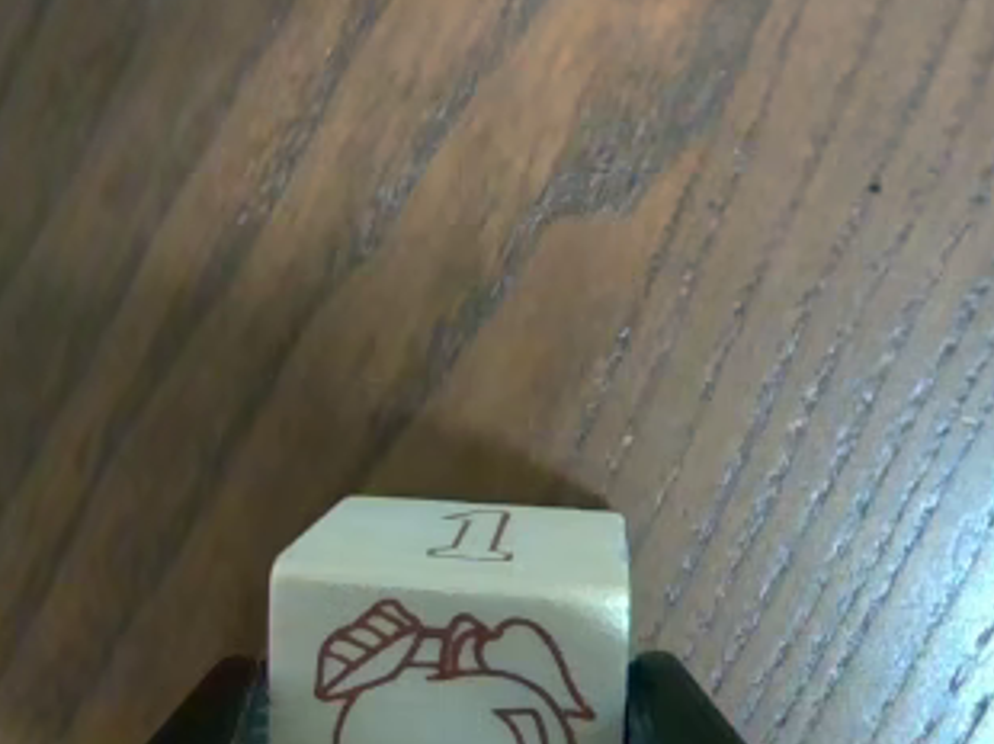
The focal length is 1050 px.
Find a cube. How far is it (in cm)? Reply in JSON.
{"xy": [450, 607], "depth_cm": 8.4}
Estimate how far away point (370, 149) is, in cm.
11.5
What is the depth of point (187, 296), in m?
0.120
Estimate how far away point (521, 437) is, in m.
0.114
